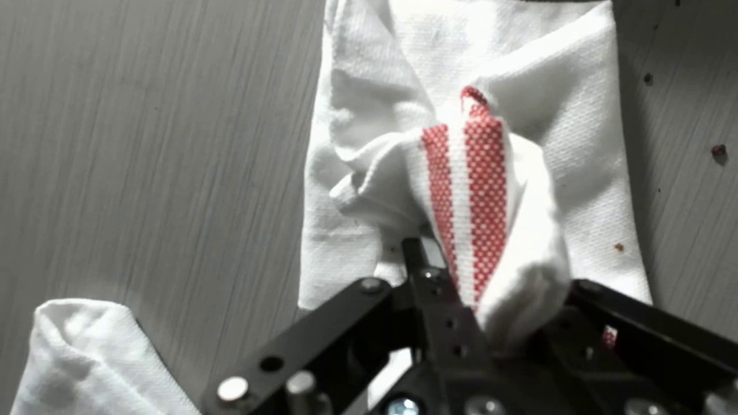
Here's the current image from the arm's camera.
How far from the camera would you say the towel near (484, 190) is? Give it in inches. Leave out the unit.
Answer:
4.6
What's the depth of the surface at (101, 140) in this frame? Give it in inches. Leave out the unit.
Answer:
7.9
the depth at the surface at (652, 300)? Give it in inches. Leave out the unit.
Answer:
7.2
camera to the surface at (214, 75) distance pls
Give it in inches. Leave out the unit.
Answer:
7.6
